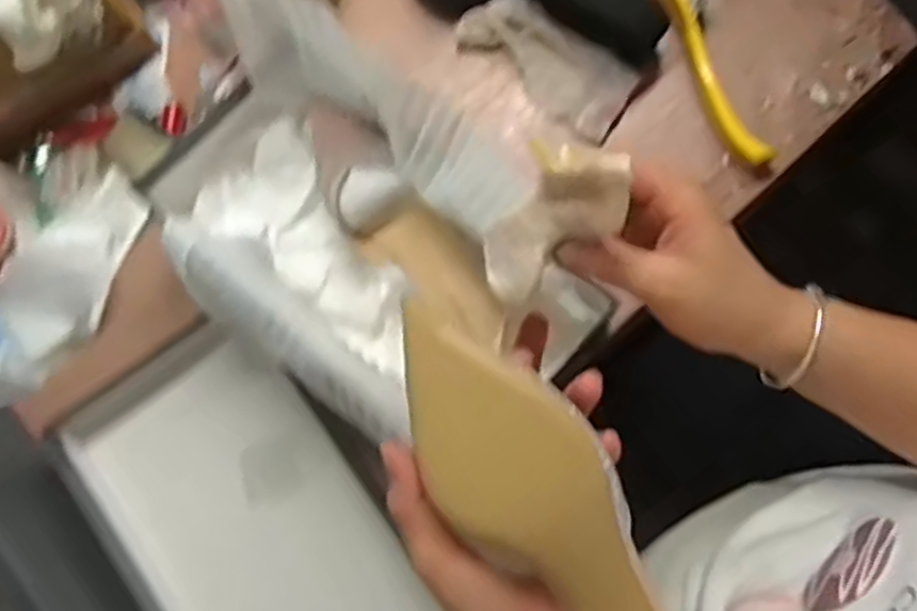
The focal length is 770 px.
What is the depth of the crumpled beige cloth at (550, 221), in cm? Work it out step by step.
Endpoints: (608, 151), (508, 346)
Physical size: about 10.1 cm
Size in pixels = sqrt((608 - 508)^2 + (346 - 151)^2) = 219 px
Depth = focal length * physical size / size in pixels = 770 * 10.1 / 219 = 35.5 cm
